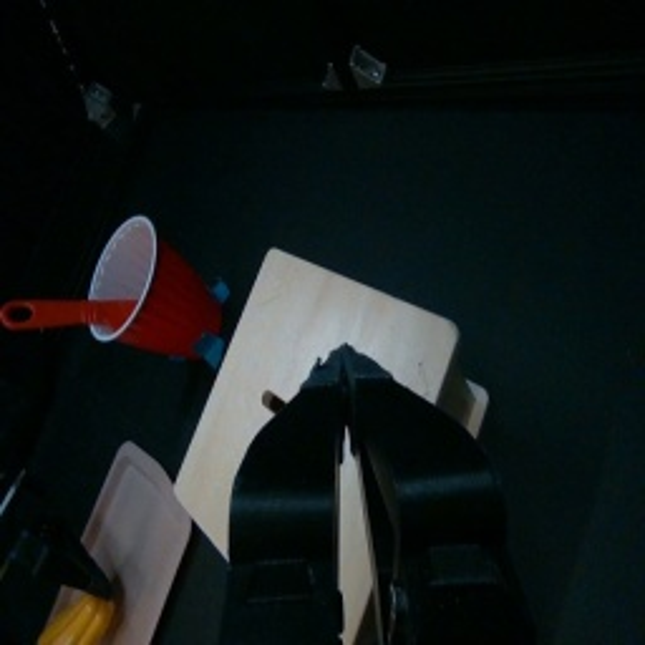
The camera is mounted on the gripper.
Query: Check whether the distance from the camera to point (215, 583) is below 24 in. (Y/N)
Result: Y
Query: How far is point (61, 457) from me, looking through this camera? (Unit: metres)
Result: 0.560 m
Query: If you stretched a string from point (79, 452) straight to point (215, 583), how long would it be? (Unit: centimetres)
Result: 29.5 cm
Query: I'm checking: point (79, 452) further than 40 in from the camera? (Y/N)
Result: N
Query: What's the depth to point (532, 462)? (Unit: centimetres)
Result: 27.4 cm
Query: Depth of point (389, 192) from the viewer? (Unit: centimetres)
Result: 40.8 cm
